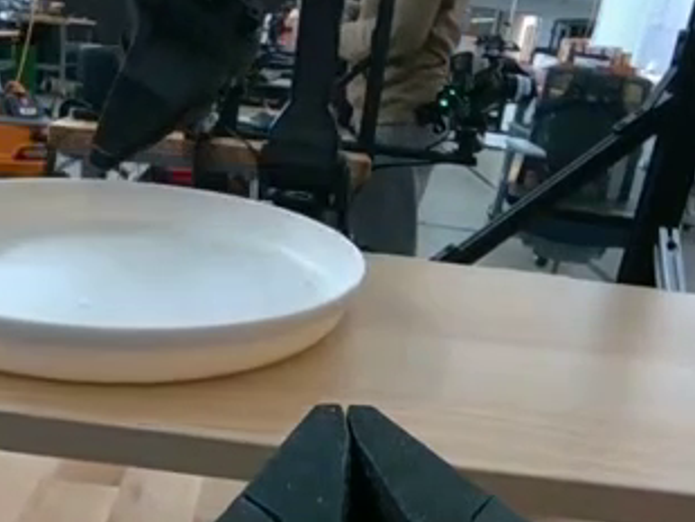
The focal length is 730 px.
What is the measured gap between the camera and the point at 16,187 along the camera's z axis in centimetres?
32.1

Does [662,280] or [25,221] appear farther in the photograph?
[662,280]

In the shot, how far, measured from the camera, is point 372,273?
361 millimetres

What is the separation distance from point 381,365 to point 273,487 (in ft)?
0.588

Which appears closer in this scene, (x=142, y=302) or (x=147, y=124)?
(x=142, y=302)

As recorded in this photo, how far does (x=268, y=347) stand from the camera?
226 millimetres

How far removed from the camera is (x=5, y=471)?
1.297ft

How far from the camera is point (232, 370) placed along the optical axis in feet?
0.729

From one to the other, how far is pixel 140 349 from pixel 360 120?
1.639 m

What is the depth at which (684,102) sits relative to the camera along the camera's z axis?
0.747 metres

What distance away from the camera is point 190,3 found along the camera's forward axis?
13.01 inches

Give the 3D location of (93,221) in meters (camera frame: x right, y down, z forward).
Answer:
(-0.120, -0.019, 0.337)

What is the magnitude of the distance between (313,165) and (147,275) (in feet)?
1.449

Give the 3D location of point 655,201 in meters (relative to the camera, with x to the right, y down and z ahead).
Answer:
(0.317, -0.060, 0.787)

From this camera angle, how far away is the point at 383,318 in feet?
0.987

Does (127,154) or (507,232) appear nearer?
(127,154)

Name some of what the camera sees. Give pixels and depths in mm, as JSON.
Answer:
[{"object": "white plate", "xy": [102, 271], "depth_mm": 295}]

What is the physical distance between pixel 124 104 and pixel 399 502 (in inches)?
11.99
